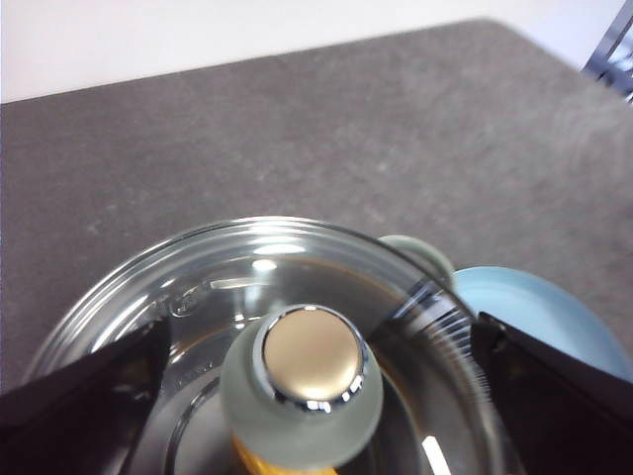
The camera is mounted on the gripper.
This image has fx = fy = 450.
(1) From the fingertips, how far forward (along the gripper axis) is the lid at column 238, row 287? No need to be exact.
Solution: 14 centimetres.
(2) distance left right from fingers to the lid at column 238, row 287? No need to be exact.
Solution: 5 centimetres to the left.
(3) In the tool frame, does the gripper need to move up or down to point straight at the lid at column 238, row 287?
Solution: Down.
